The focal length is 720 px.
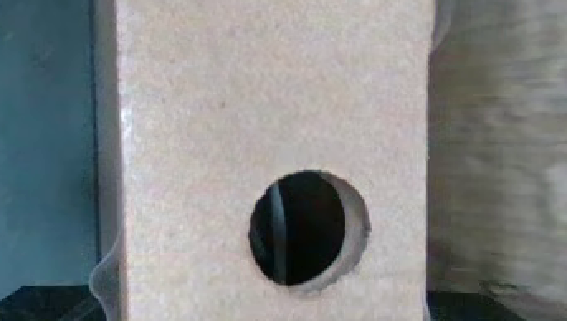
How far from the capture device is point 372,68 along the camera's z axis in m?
0.120

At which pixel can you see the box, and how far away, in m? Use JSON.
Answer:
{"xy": [266, 43], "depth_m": 0.116}

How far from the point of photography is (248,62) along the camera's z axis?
4.54 inches

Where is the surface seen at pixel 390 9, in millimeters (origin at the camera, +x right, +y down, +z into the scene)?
(17, -24, 121)

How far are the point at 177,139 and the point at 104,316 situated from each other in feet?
0.119

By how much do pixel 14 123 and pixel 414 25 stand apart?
0.617ft

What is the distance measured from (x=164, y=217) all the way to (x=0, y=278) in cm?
18.3

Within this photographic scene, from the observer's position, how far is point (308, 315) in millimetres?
118

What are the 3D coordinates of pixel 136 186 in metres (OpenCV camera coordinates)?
(-0.023, 0.004, 0.111)

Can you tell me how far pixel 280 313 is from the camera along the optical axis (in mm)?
116

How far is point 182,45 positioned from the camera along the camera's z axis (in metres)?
0.113

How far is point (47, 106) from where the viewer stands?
0.268 m

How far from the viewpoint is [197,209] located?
0.113 metres

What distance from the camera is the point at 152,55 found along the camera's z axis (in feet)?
0.366
